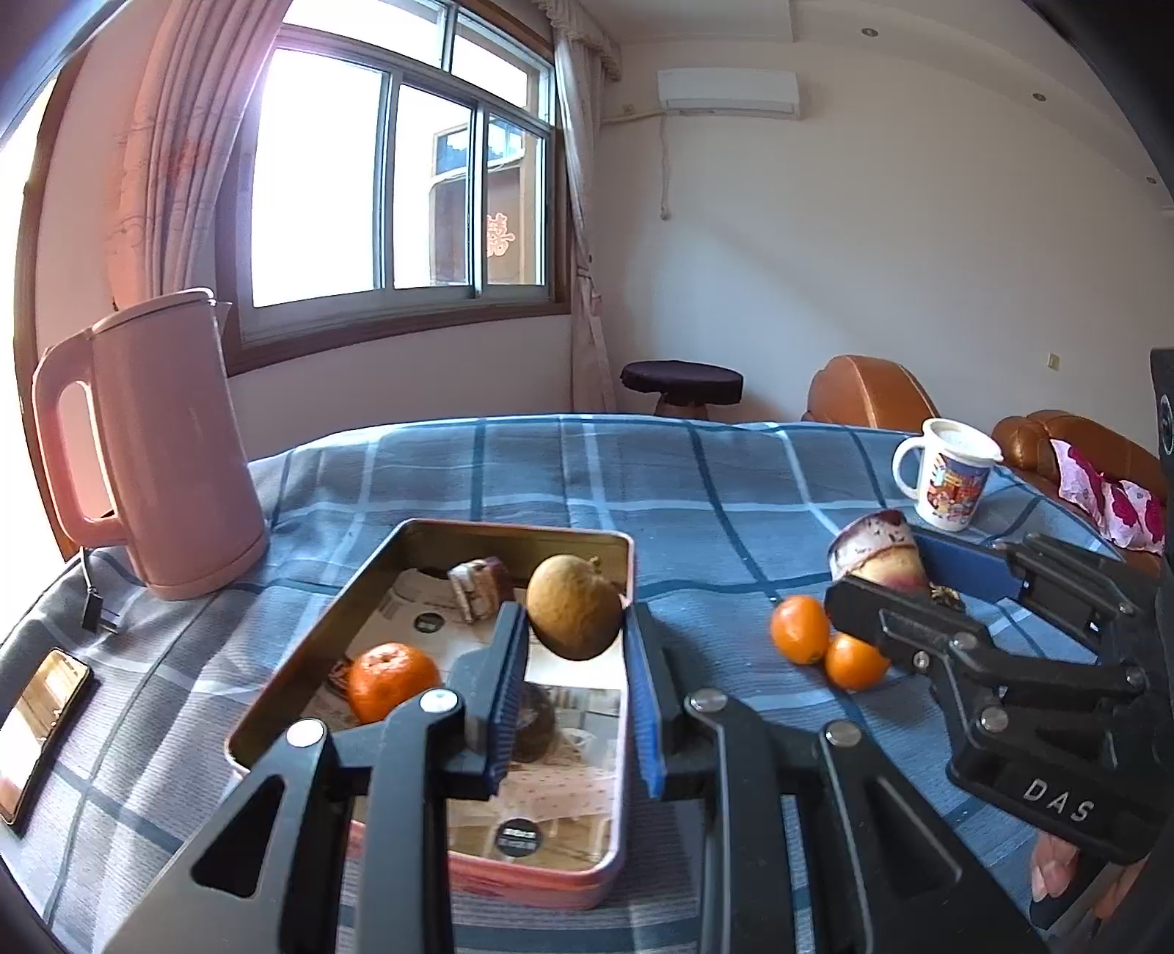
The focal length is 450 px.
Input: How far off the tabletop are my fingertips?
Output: ~9.1 cm
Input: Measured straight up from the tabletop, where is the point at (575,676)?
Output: ~0.0 cm
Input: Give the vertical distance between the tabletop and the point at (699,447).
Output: ~3.6 cm
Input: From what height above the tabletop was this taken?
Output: ~18.3 cm
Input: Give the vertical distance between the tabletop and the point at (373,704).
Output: ~2.9 cm
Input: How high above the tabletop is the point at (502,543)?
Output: ~2.9 cm
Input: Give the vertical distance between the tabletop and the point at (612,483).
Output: ~1.7 cm
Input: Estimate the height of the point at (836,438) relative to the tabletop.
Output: ~4.7 cm
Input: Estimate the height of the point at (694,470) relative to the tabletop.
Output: ~2.2 cm
